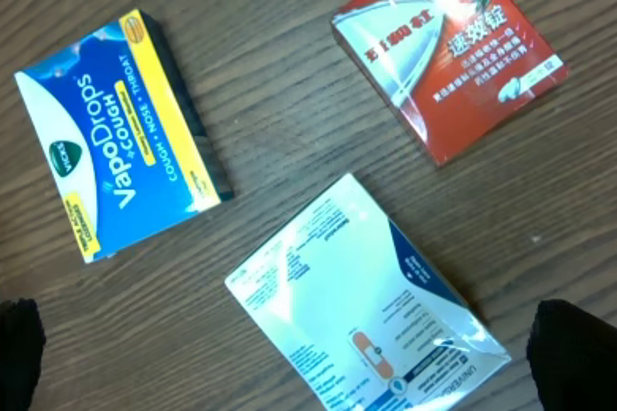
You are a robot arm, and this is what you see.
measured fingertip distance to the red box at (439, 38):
18.0 cm
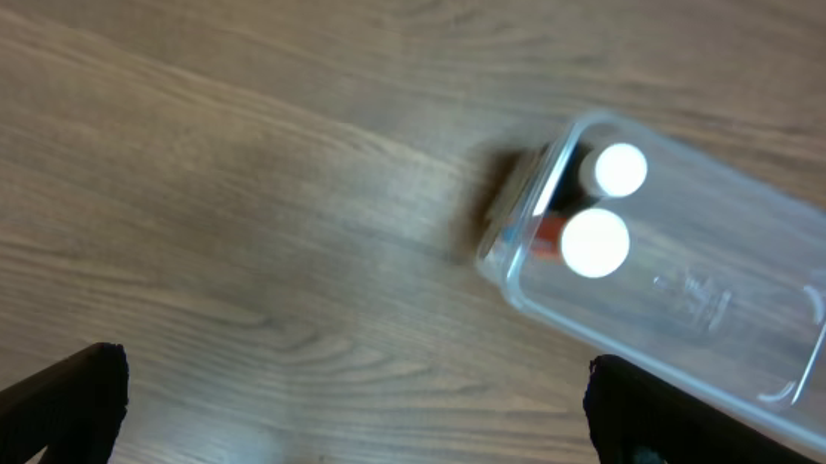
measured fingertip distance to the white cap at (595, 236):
20.8 cm
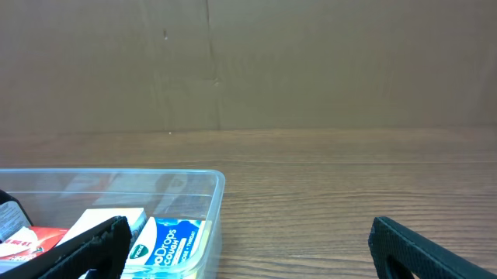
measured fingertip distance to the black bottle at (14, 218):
36.0 cm
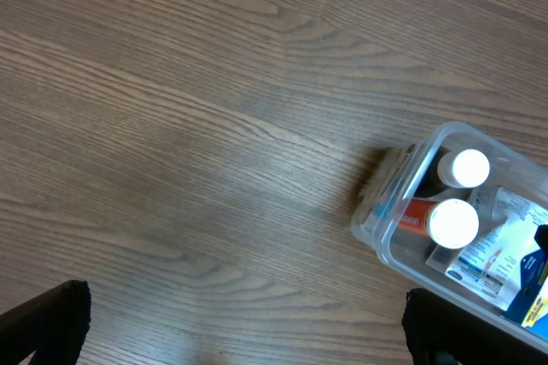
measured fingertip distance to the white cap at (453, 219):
19.0 cm
